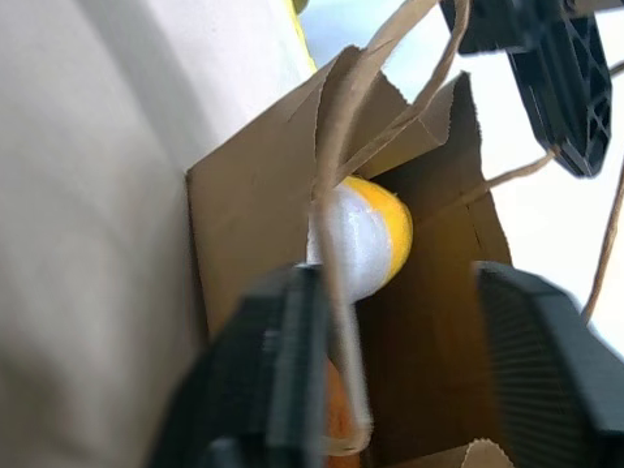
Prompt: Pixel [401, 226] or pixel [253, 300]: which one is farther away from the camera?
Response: pixel [401, 226]

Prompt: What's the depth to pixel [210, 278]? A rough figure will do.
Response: roughly 15 centimetres

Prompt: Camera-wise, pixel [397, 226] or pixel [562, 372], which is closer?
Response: pixel [562, 372]

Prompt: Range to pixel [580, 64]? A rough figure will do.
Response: roughly 17 centimetres

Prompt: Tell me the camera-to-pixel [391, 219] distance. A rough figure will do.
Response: roughly 17 centimetres

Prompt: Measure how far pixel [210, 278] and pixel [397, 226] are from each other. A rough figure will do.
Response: roughly 7 centimetres

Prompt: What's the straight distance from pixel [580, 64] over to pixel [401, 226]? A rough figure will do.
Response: roughly 8 centimetres

